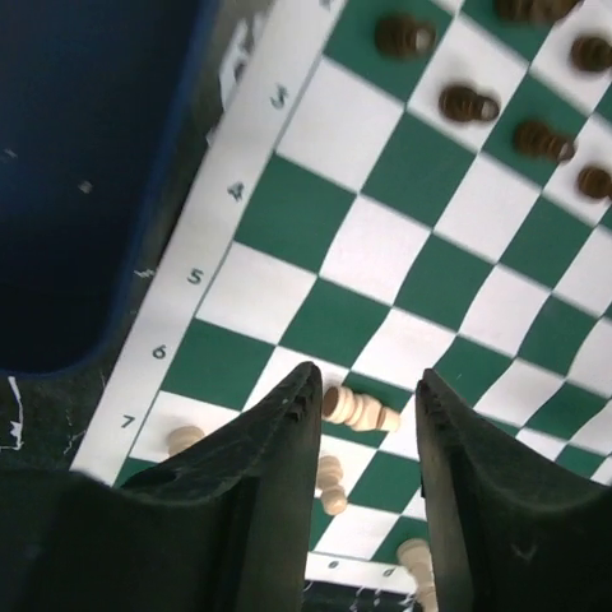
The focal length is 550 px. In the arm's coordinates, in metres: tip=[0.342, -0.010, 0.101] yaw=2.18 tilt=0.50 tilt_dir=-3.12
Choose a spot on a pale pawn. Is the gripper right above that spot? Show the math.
Pale pawn: pixel (334, 494)
Going straight down, the gripper lands at: (307, 261)
Error right in the picture ≈ 0.006 m
Error up in the picture ≈ -0.121 m
Picture right, in the arm's axes = (cos(yaw), sin(yaw)) = (cos(2.18), sin(2.18)) = (-0.572, 0.820)
Picture up, in the arm's axes = (-sin(yaw), cos(yaw)) = (-0.820, -0.572)
Move = error right × picture right + error up × picture up = 0.006 × (-0.572, 0.820) + (-0.121) × (-0.820, -0.572) = (0.096, 0.074) m
Goal = tip + move = (0.342, -0.010) + (0.096, 0.074) = (0.438, 0.064) m
Distance to move = √(0.096² + 0.074²) = 0.121 m
Lined up (within 0.02 m)? 0.121 ≥ 0.02, so no
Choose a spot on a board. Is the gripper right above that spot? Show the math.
Board: pixel (386, 249)
Going straight down, the gripper lands at: (307, 261)
Error right in the picture ≈ 0.034 m
Error up in the picture ≈ 0.002 m
Picture right, in the arm's axes = (cos(yaw), sin(yaw)) = (cos(2.18), sin(2.18)) = (-0.572, 0.820)
Picture up, in the arm's axes = (-sin(yaw), cos(yaw)) = (-0.820, -0.572)
Move = error right × picture right + error up × picture up = 0.034 × (-0.572, 0.820) + 0.002 × (-0.820, -0.572) = (-0.021, 0.027) m
Goal = tip + move = (0.342, -0.010) + (-0.021, 0.027) = (0.321, 0.017) m
Distance to move = √((-0.021)² + 0.027²) = 0.034 m
Lined up (within 0.02 m)? 0.034 ≥ 0.02, so no
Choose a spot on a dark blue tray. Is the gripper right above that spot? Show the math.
Dark blue tray: pixel (14, 98)
Going straight down, the gripper lands at: (307, 261)
Error right in the picture ≈ -0.090 m
Error up in the picture ≈ 0.065 m
Picture right, in the arm's axes = (cos(yaw), sin(yaw)) = (cos(2.18), sin(2.18)) = (-0.572, 0.820)
Picture up, in the arm's axes = (-sin(yaw), cos(yaw)) = (-0.820, -0.572)
Move = error right × picture right + error up × picture up = -0.090 × (-0.572, 0.820) + 0.065 × (-0.820, -0.572) = (-0.002, -0.111) m
Goal = tip + move = (0.342, -0.010) + (-0.002, -0.111) = (0.340, -0.121) m
Distance to move = √((-0.002)² + (-0.111)²) = 0.111 m
Lined up (within 0.02 m)? 0.111 ≥ 0.02, so no
